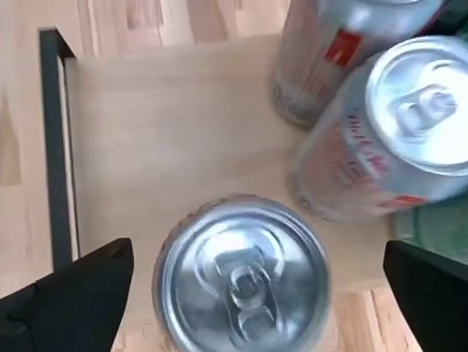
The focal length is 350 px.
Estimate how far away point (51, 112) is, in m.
0.21
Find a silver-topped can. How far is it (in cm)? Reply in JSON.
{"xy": [336, 31], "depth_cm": 15.0}
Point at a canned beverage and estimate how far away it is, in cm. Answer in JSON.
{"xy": [417, 125], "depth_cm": 12.8}
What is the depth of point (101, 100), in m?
0.25
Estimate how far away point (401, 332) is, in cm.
37.0
